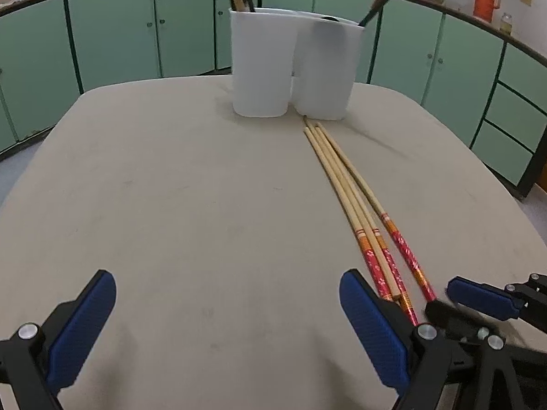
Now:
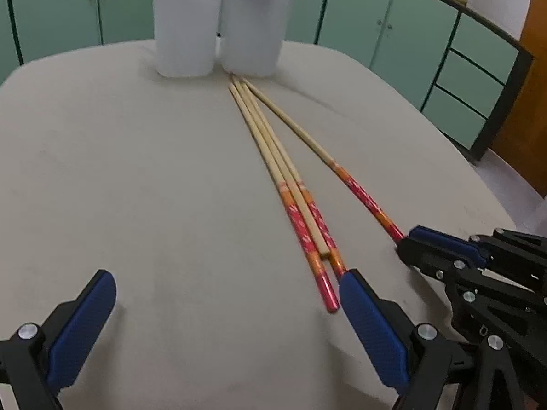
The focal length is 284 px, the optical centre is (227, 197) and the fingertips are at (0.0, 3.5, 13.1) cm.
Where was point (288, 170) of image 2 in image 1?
[364, 216]
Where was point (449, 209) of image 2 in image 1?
[497, 252]
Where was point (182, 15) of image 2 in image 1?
[261, 57]
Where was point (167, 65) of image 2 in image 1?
[243, 104]
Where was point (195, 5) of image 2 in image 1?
[272, 46]
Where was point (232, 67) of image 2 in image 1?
[305, 109]
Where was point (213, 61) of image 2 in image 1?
[288, 102]
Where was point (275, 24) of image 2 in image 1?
[347, 69]
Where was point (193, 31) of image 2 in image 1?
[270, 71]
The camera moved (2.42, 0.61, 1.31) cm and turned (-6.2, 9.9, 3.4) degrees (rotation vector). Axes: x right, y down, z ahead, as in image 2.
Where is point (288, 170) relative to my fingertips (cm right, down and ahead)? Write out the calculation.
Match in image 1: (364, 216)
Lens distortion: too large to triangulate
Depth: about 19.1 cm
Right of the camera = (x - centre x) * depth / focal length = (288 - 227) * 19.1 / 284 = 4.1 cm
Down from the camera = (y - centre y) * depth / focal length = (170 - 197) * 19.1 / 284 = -1.8 cm
Offset = (right, down, depth) - fingertips = (4.1, -1.8, 19.1) - (0.0, 3.5, 13.1) = (4.1, -5.3, 6.0) cm
Would closing now pinch that exact spot? no
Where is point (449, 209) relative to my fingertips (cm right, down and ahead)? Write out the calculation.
Match in image 1: (497, 252)
Lens distortion: too large to triangulate
Depth: about 18.6 cm
Right of the camera: about 18.8 cm
Down from the camera: about 1.0 cm
Offset = (right, down, depth) - fingertips = (18.8, 1.0, 18.6) - (0.0, 3.5, 13.1) = (18.8, -2.5, 5.5) cm
Would closing now pinch that exact spot? no
